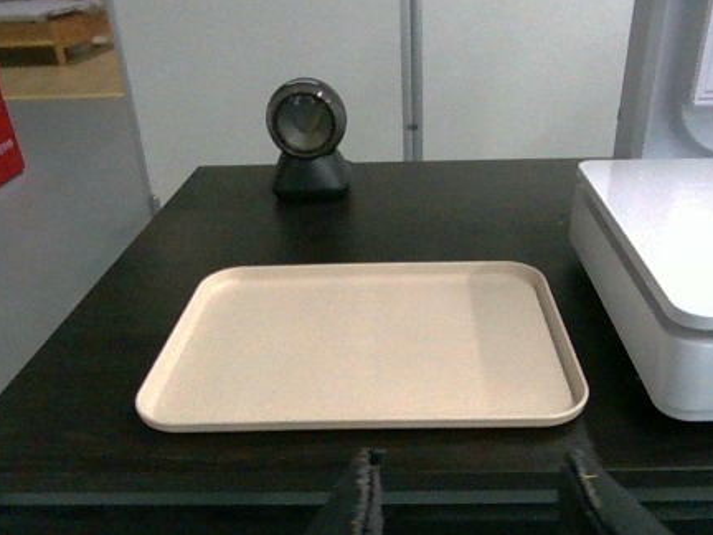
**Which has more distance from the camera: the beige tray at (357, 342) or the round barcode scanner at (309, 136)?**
The round barcode scanner.

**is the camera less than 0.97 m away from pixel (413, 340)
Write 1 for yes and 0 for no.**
1

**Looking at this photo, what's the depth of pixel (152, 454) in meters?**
0.419 m.

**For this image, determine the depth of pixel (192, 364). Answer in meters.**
0.501 m.

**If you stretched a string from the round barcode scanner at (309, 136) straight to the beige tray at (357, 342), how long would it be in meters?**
0.337 m.

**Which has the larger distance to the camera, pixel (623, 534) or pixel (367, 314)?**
Pixel (367, 314).

